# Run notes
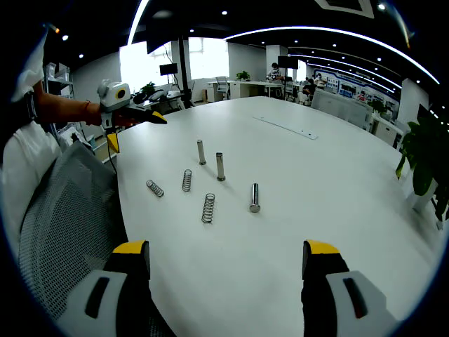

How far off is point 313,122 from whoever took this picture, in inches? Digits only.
23.7

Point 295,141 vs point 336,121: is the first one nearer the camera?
Yes.

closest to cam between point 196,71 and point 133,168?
point 133,168

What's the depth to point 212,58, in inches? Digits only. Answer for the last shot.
158.4

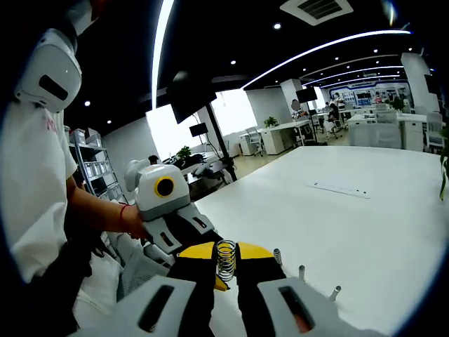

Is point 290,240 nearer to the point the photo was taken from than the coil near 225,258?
No.

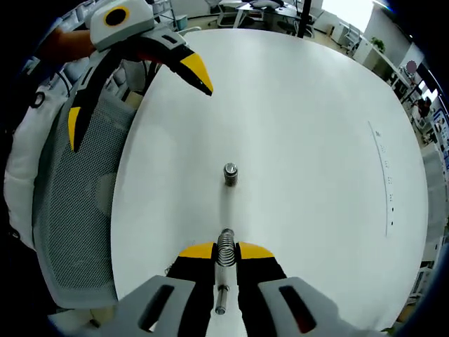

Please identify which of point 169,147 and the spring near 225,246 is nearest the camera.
spring near 225,246

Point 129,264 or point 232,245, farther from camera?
point 129,264

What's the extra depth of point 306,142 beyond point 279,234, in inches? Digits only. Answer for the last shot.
1.5

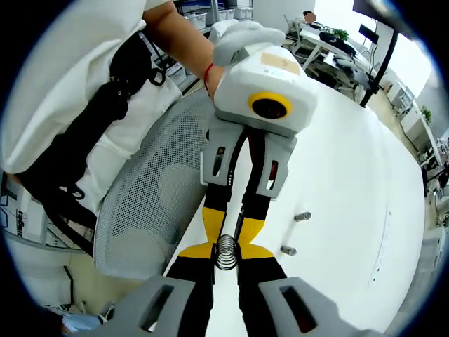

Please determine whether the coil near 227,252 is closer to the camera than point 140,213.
Yes.

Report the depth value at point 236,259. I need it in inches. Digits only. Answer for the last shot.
3.8

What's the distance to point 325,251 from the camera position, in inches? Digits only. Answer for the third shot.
6.7

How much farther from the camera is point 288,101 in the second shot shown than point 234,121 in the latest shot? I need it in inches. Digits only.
203.9

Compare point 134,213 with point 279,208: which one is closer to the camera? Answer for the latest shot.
point 134,213

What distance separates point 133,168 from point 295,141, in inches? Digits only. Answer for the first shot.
19.0

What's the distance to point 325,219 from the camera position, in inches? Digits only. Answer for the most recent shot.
11.3

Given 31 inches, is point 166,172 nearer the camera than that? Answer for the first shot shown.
Yes.

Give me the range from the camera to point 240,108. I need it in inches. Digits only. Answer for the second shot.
204.3

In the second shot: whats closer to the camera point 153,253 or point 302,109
point 153,253

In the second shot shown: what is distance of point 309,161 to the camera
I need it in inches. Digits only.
32.4

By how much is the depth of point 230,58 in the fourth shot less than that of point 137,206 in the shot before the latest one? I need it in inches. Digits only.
4.7

